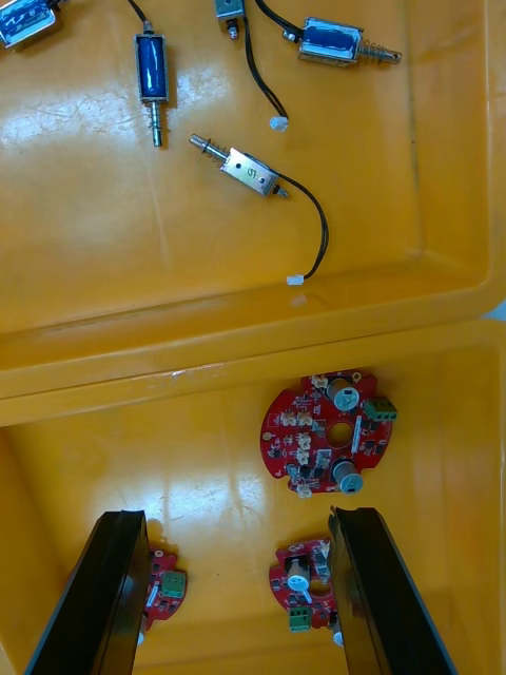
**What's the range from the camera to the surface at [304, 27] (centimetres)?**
approximately 20.4 centimetres

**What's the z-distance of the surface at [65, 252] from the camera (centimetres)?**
approximately 25.4 centimetres

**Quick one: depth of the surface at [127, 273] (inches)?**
approximately 10.1 inches

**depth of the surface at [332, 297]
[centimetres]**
approximately 21.5 centimetres

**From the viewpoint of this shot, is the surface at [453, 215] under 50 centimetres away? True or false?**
true

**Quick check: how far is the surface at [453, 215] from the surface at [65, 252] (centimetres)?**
approximately 22.0 centimetres

